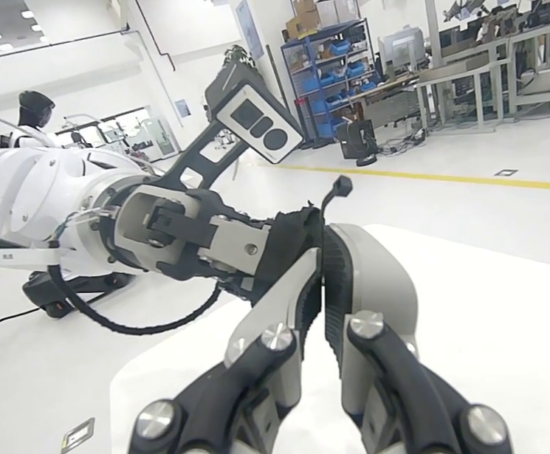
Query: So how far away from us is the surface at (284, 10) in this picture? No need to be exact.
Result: 4.8 m
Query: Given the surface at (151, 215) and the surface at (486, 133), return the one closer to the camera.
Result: the surface at (151, 215)
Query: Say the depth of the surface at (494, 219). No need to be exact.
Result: 1.8 m
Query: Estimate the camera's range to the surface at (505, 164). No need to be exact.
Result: 2.3 m
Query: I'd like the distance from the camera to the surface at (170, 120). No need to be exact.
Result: 7.1 m
